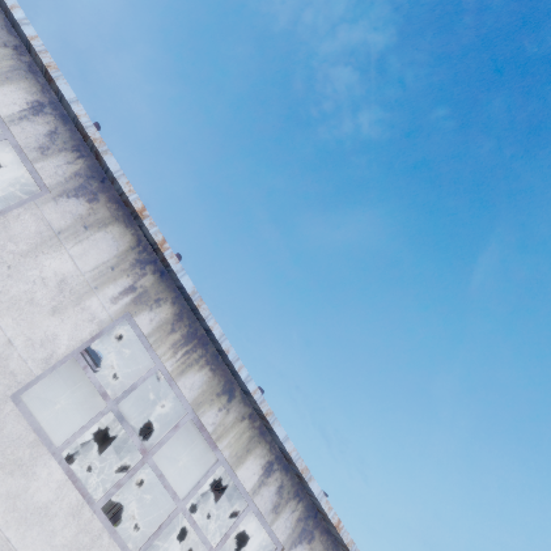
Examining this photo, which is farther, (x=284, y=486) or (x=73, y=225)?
(x=284, y=486)

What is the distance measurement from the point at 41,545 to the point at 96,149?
605 centimetres

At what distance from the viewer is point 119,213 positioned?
7429 millimetres

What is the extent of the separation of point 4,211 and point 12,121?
153 centimetres

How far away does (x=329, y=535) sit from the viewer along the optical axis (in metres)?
9.62

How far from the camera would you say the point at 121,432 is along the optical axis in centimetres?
2030

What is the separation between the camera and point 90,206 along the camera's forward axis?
713cm

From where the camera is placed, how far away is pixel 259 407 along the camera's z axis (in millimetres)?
8406

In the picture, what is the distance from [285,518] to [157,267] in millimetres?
5597

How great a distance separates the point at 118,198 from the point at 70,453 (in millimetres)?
18442

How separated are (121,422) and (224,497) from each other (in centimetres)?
677

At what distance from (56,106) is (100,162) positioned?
121 cm

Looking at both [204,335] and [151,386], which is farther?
[151,386]

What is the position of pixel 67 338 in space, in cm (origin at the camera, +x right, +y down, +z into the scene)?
(-339, 97, 679)

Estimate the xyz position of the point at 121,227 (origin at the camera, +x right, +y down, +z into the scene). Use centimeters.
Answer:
(-284, -91, 743)

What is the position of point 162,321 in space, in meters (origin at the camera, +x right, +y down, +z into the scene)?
(-2.11, 0.79, 7.78)

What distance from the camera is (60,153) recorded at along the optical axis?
22.6ft

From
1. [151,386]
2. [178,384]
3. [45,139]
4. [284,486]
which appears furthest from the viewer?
[151,386]

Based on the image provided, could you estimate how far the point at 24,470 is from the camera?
6347 millimetres

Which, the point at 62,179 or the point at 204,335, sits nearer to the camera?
the point at 62,179

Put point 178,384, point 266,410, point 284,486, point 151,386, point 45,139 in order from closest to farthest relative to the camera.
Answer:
point 45,139, point 178,384, point 266,410, point 284,486, point 151,386

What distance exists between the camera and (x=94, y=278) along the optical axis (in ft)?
23.3

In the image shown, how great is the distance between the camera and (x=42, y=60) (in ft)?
21.1
